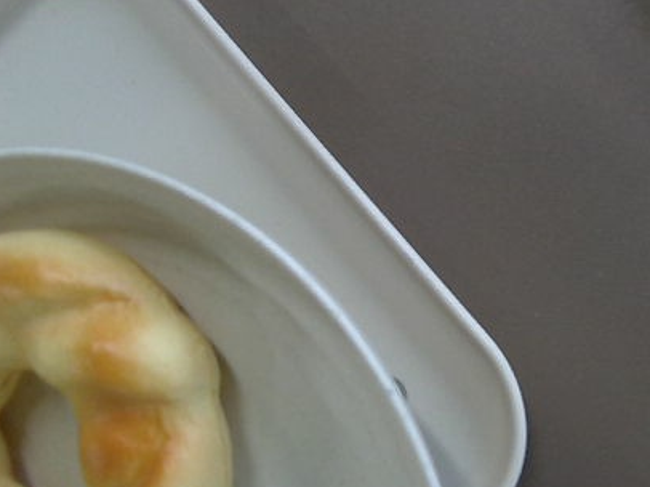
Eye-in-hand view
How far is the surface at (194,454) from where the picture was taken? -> 0.184 m
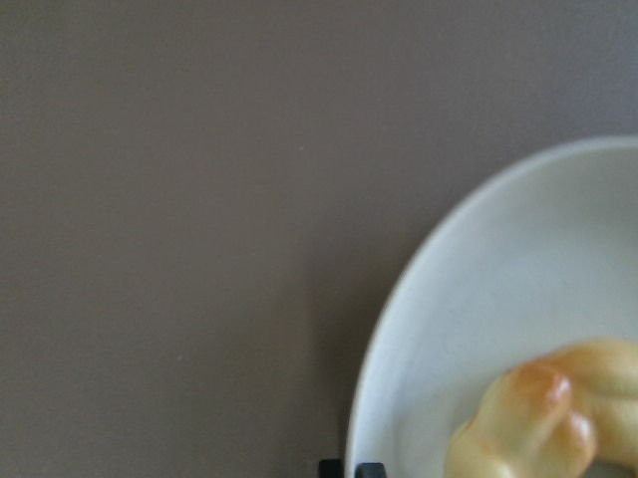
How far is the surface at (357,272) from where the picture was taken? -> 0.157 m
